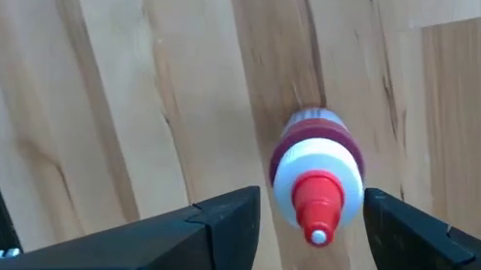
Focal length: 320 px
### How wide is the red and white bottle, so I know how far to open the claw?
1.4 in

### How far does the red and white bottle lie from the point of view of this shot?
3.7 in

